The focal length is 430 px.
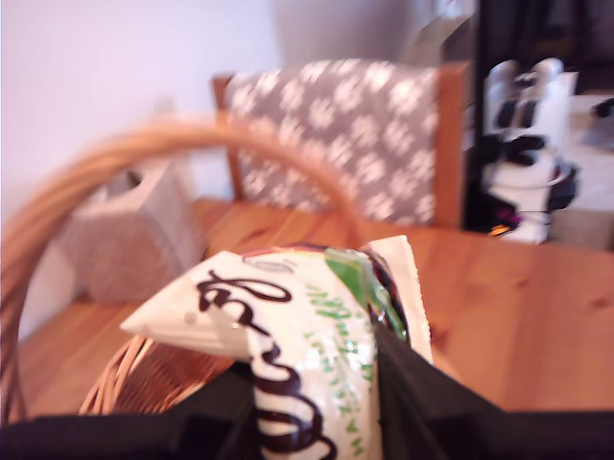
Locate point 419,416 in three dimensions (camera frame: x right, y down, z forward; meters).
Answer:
(0.019, 0.033, 0.080)

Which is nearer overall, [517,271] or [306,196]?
[517,271]

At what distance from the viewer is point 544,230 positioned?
36.95 inches

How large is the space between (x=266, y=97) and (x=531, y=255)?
1.105 ft

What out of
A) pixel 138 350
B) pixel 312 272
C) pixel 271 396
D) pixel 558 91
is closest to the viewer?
pixel 271 396

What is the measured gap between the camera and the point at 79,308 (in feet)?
1.644

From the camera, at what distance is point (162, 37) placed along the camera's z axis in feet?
1.766

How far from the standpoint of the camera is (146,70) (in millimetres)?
527

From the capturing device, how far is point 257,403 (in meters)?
0.086

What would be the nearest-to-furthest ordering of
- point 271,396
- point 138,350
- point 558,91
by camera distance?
point 271,396 → point 138,350 → point 558,91

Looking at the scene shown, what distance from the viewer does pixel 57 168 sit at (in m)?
0.461

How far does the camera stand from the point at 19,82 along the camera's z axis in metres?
0.414

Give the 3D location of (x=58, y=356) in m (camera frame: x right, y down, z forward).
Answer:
(-0.259, 0.123, 0.441)

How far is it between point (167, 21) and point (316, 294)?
53.5 cm

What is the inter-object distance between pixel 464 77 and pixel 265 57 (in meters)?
0.394

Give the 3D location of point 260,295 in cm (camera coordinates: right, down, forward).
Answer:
(-1.4, 1.6, 11.6)

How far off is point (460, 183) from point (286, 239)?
0.691 ft

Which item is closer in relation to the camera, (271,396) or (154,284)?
(271,396)

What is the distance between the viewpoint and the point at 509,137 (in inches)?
48.35

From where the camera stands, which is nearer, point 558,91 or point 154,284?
point 154,284

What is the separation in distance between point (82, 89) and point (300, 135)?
0.239 m

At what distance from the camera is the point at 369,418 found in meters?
0.107

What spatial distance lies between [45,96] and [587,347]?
54.0cm
